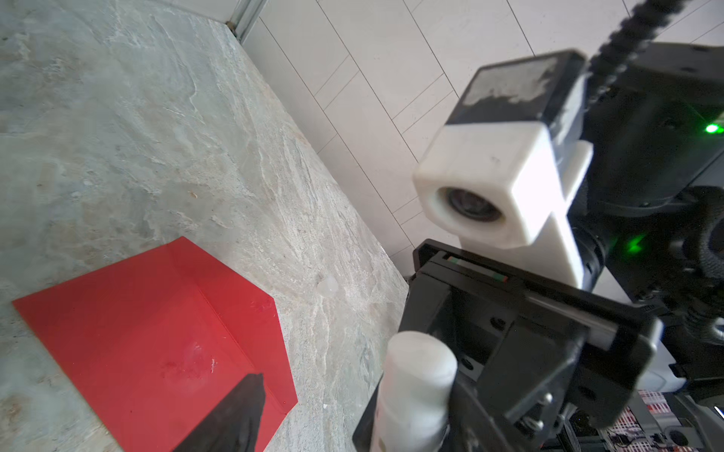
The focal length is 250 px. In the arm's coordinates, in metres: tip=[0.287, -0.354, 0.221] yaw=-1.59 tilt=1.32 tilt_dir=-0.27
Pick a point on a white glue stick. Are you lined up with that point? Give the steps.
White glue stick: at (421, 363)
Going straight down, the gripper lands at: (159, 446)
Offset right in the picture ≈ 0.000 m
Offset up in the picture ≈ 0.000 m
Picture right, in the arm's axes = (cos(yaw), sin(yaw)) = (cos(-1.59), sin(-1.59)) = (-0.019, -1.000)
Picture up, in the arm's axes = (-sin(yaw), cos(yaw)) = (1.000, -0.019)
Move = offset right * picture right + offset up * picture up = 0.000 * (-0.019, -1.000) + 0.000 * (1.000, -0.019) = (0.000, 0.000) m
New position = tip + move = (0.287, -0.354) + (0.000, 0.000) = (0.287, -0.354) m
Length of the move = sqrt(0.000^2 + 0.000^2) = 0.000 m
Lined up (within 0.02 m)? 0.000 < 0.02, so yes
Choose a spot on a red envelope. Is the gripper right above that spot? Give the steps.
Red envelope: at (157, 330)
Going straight down, the gripper lands at: (159, 446)
Offset right in the picture ≈ -0.038 m
Offset up in the picture ≈ 0.077 m
Picture right, in the arm's axes = (cos(yaw), sin(yaw)) = (cos(-1.59), sin(-1.59)) = (-0.019, -1.000)
Picture up, in the arm's axes = (-sin(yaw), cos(yaw)) = (1.000, -0.019)
Move = offset right * picture right + offset up * picture up = -0.038 * (-0.019, -1.000) + 0.077 * (1.000, -0.019) = (0.078, 0.037) m
New position = tip + move = (0.287, -0.354) + (0.078, 0.037) = (0.365, -0.317) m
Length of the move = sqrt(0.078^2 + 0.037^2) = 0.086 m
Lined up (within 0.02 m)? 0.086 >= 0.02, so no
